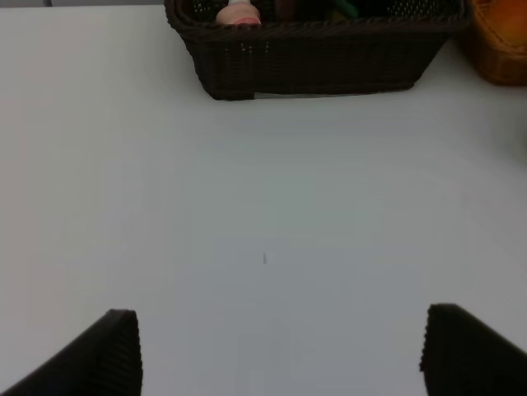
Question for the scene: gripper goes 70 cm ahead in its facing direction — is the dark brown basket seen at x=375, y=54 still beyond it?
No.
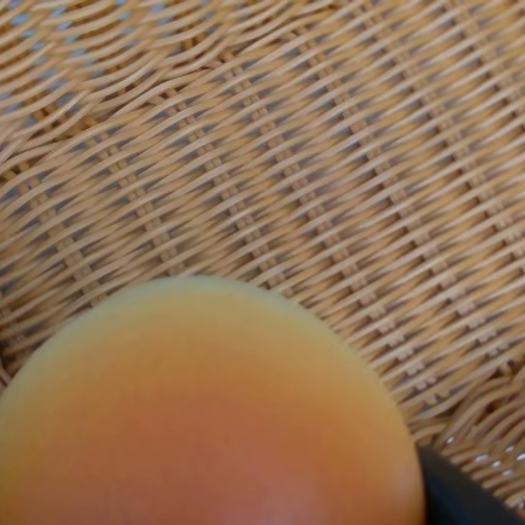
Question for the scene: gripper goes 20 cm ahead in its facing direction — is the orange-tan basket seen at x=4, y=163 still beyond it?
No.
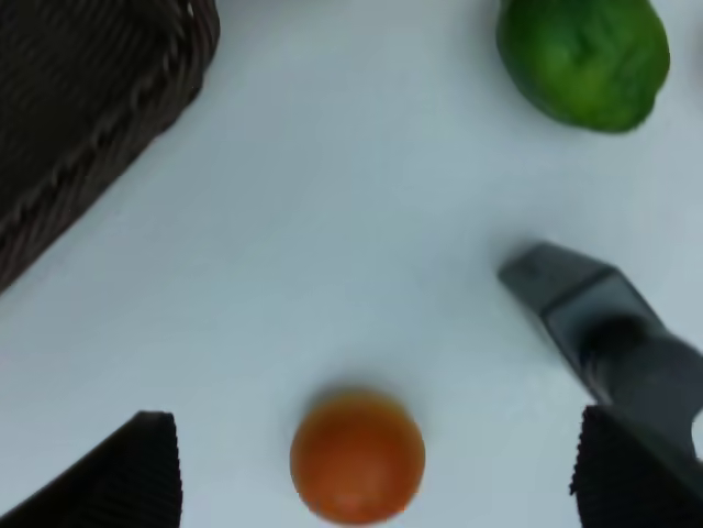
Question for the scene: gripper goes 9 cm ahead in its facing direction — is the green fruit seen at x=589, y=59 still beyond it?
Yes.
